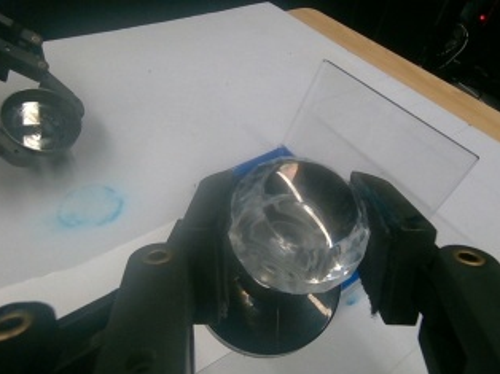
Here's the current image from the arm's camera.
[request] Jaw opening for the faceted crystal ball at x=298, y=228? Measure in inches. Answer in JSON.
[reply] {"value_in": 1.4}
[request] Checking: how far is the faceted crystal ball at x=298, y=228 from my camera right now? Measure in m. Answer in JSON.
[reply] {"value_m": 0.085}
